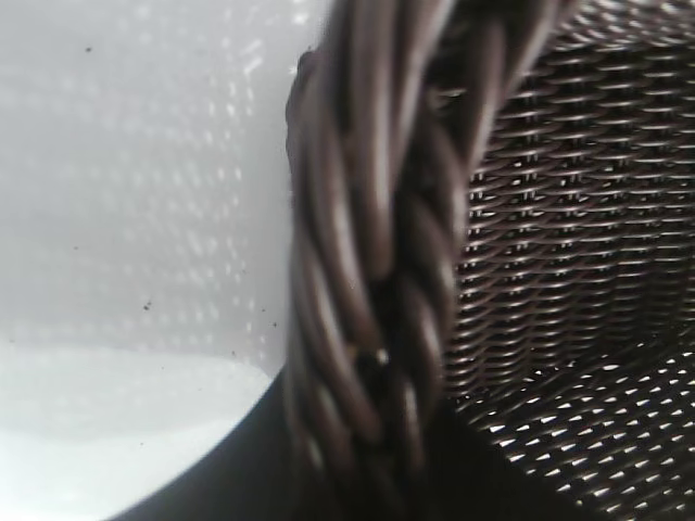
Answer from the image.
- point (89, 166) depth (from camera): 0.159 meters
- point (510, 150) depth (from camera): 0.179 meters
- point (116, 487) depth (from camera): 0.211 meters
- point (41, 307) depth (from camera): 0.171 meters
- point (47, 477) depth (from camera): 0.197 meters
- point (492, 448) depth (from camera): 0.080 meters
